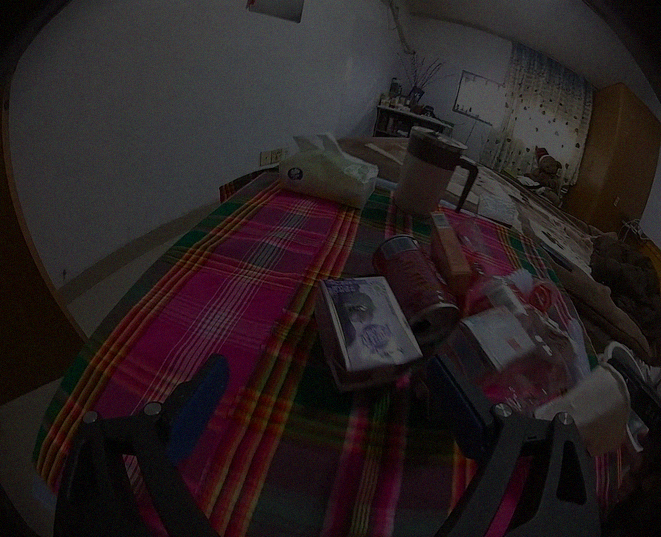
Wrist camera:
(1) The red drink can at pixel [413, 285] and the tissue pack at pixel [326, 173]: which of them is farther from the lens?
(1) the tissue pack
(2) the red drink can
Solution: (1) the tissue pack
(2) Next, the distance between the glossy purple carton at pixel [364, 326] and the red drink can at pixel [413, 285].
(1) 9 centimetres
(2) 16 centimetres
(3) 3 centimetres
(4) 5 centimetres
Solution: (4) 5 centimetres
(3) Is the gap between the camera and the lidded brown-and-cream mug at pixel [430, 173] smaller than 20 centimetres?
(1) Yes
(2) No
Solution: (2) No
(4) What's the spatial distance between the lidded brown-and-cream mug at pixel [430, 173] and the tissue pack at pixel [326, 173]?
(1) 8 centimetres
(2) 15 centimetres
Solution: (2) 15 centimetres
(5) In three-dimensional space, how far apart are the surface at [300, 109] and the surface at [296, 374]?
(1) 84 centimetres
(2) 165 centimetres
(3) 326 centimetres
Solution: (2) 165 centimetres
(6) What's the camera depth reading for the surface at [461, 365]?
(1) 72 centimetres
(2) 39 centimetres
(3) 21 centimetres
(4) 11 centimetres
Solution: (4) 11 centimetres
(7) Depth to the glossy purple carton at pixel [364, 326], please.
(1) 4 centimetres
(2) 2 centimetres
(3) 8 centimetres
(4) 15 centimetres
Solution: (4) 15 centimetres
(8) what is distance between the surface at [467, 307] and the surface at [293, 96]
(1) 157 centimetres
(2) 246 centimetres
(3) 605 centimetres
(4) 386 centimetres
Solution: (1) 157 centimetres
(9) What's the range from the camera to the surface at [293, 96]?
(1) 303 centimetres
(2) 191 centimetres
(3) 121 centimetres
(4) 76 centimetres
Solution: (3) 121 centimetres
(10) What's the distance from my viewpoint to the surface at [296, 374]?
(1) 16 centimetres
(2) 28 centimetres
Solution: (1) 16 centimetres
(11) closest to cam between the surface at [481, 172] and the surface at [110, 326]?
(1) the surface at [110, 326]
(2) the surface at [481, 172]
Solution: (1) the surface at [110, 326]
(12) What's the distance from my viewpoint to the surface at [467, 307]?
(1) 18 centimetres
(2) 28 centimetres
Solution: (1) 18 centimetres
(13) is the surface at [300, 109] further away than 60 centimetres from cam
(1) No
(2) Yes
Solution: (2) Yes
